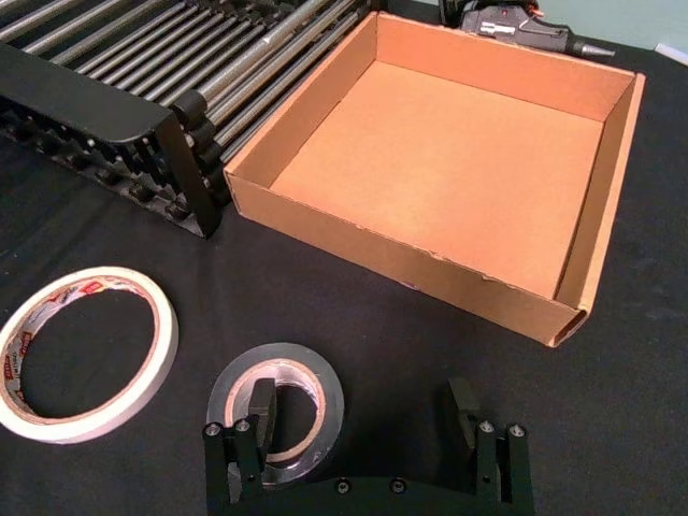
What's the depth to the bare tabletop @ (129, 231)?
27.0cm

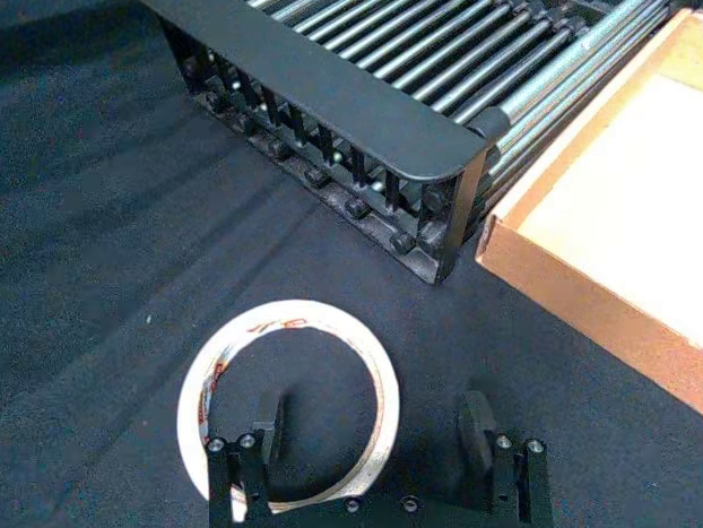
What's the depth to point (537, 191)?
21.8cm

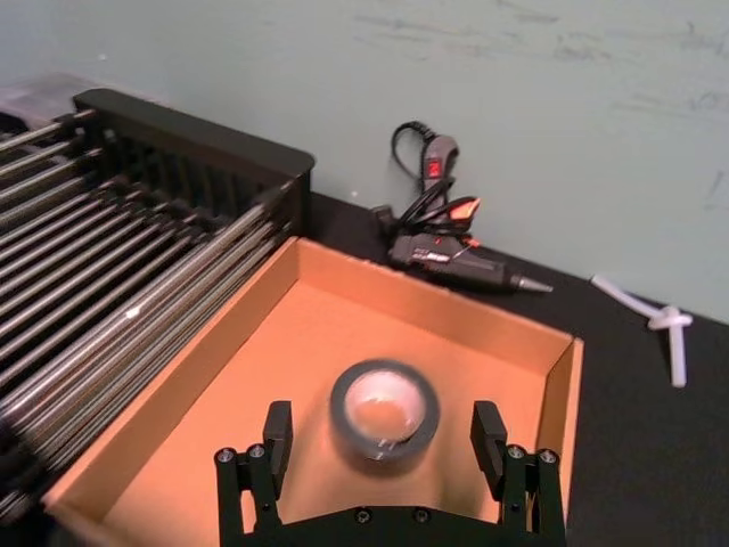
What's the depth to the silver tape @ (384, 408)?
26.8cm

